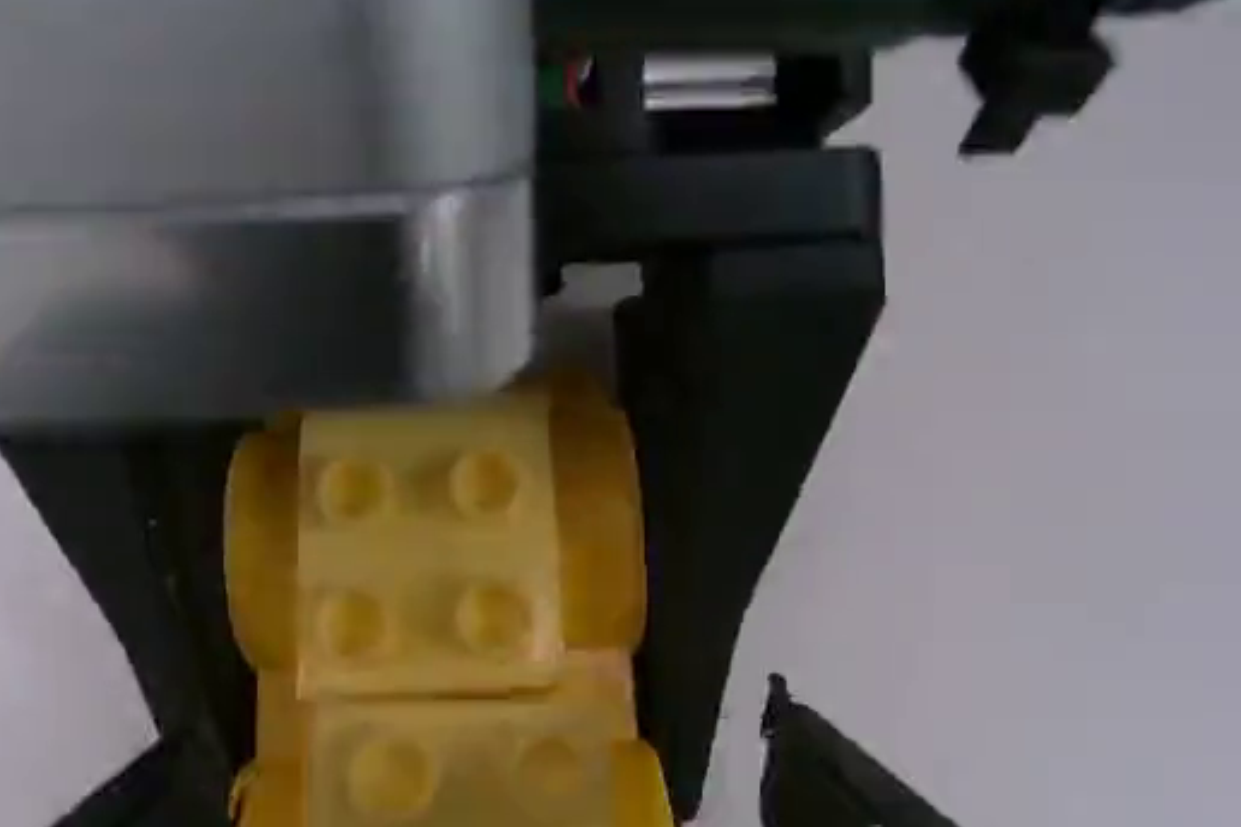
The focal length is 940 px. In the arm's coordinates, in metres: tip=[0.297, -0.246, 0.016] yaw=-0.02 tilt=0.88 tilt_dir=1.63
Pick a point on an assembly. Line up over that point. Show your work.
Assembly: pixel (441, 558)
Where the gripper would land: (502, 764)
Offset right in the picture ~ -0.006 m
Offset up in the picture ~ 0.022 m
Picture right, in the arm's axes = (cos(yaw), sin(yaw)) = (cos(-0.02), sin(-0.02)) = (1.000, -0.020)
Picture up, in the arm's axes = (-sin(yaw), cos(yaw)) = (0.020, 1.000)
Move = offset right * picture right + offset up * picture up = -0.006 * (1.000, -0.020) + 0.022 * (0.020, 1.000) = (-0.006, 0.022) m
Goal = tip + move = (0.297, -0.246) + (-0.006, 0.022) = (0.291, -0.224) m
Distance to move = sqrt((-0.006)**2 + 0.022**2) = 0.023 m
Already lined up (within 0.02 m)? 0.023 >= 0.02, so no
